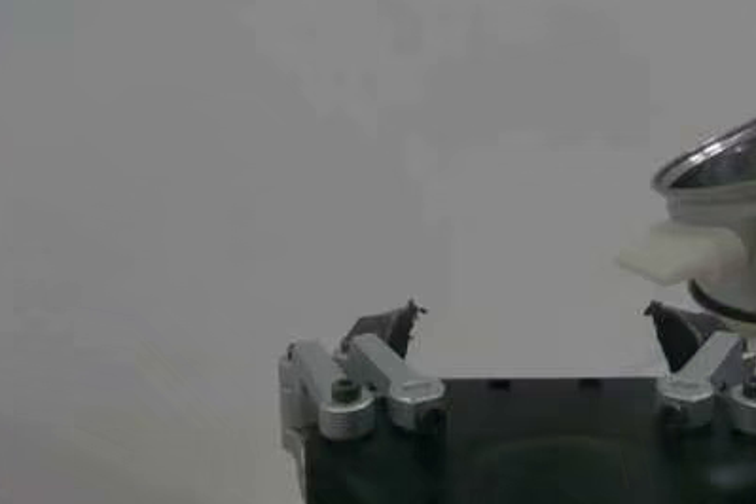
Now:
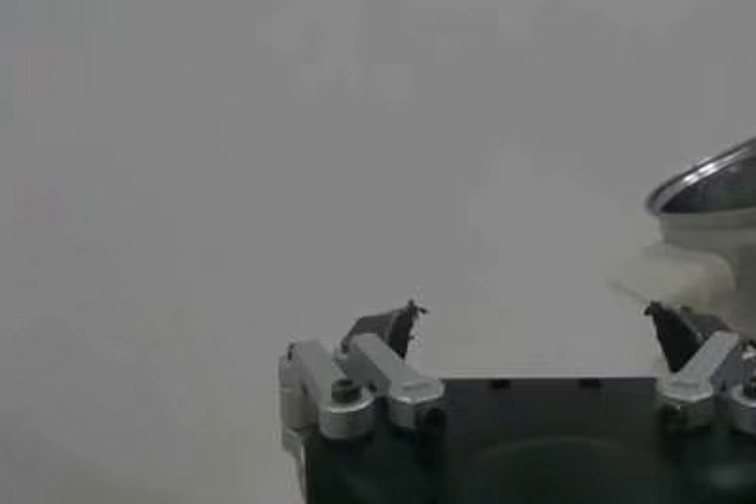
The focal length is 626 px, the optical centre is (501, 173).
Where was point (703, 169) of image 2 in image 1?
[709, 149]
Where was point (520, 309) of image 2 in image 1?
[526, 294]
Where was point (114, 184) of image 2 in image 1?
[119, 174]
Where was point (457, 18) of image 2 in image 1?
[459, 2]
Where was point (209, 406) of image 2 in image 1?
[218, 394]
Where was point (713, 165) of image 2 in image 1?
[719, 145]
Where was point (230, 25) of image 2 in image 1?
[231, 13]
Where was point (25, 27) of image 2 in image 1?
[27, 18]
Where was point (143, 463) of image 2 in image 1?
[153, 451]
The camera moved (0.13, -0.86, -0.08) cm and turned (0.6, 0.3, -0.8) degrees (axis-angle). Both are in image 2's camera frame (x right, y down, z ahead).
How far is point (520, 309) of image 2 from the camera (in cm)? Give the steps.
Same point in image 1: (526, 294)
Lens distortion: small
With the camera's turn undone = (526, 294) rotated by (-0.6, -0.3, 0.8) degrees = (521, 301)
Parallax in y = 301 - 309 = -8 px, too small to triangulate
Estimated depth: about 62.7 cm
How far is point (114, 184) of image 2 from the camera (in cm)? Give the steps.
Same point in image 1: (119, 174)
Lens distortion: small
With the camera's turn undone = (119, 174) rotated by (-0.6, -0.3, 0.8) degrees = (114, 175)
Parallax in y = 175 - 184 = -9 px, too small to triangulate
Estimated depth: about 56.8 cm
